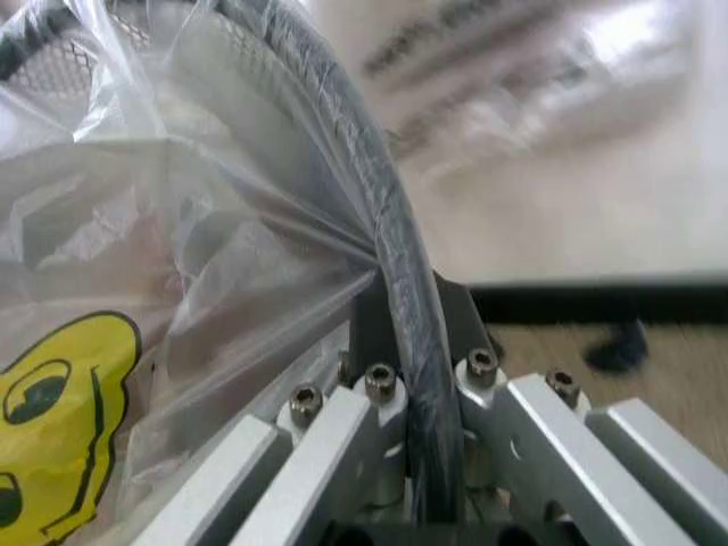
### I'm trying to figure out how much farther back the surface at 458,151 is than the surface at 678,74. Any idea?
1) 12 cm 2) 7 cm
1

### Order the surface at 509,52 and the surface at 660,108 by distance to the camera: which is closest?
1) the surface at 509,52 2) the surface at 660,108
2

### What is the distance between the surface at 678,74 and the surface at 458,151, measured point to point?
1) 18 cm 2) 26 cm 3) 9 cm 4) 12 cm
1

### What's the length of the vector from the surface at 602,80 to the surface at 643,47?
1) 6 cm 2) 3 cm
2

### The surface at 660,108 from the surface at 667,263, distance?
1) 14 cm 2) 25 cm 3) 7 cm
1

